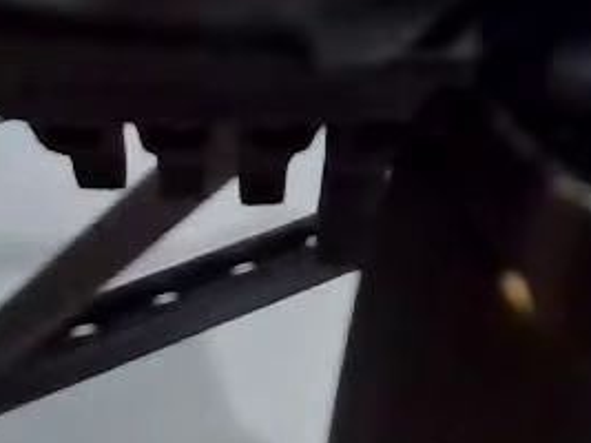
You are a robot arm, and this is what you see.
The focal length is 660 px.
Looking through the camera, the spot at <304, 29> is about 2 inches away.
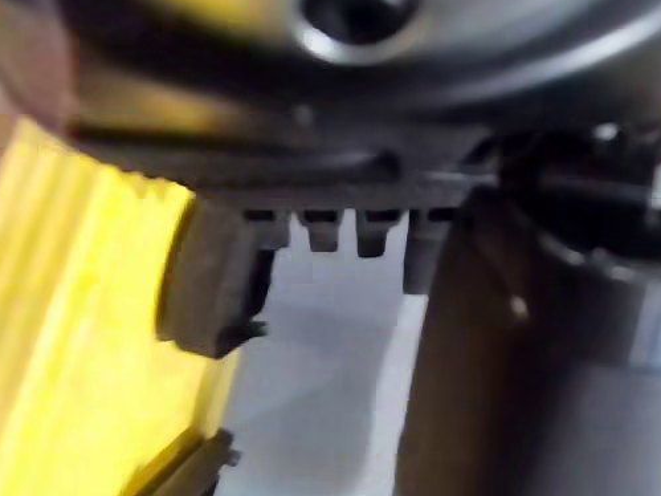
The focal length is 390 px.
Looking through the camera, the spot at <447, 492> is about 2 inches away.
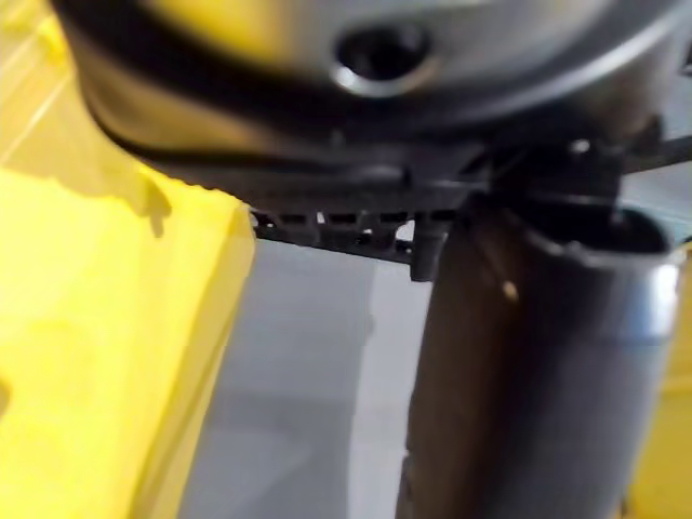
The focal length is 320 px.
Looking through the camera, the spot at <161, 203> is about 9 inches away.
